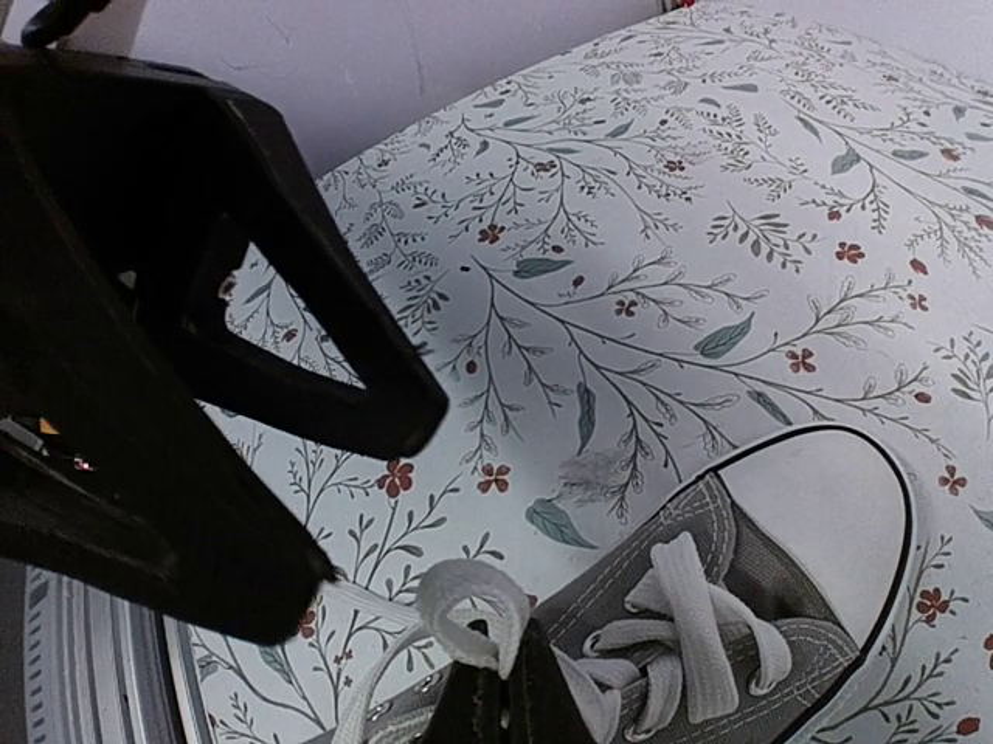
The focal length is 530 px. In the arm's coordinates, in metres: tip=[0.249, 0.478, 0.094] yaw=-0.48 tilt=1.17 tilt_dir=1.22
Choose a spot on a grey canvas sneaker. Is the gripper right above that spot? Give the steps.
Grey canvas sneaker: pixel (736, 619)
Going straight down, the gripper lands at: (505, 639)
Error right in the image ~ 0.048 m
Error up in the image ~ 0.003 m
Image right, in the arm's axes = (cos(yaw), sin(yaw)) = (cos(-0.48), sin(-0.48)) = (0.887, -0.462)
Image up, in the arm's axes = (-sin(yaw), cos(yaw)) = (0.462, 0.887)
Move = error right * image right + error up * image up = 0.048 * (0.887, -0.462) + 0.003 * (0.462, 0.887) = (0.044, -0.020) m
New position = tip + move = (0.249, 0.478) + (0.044, -0.020) = (0.293, 0.458) m
Distance to move = sqrt(0.044**2 + (-0.020)**2) = 0.048 m
Lined up (within 0.02 m)? 0.048 >= 0.02, so no
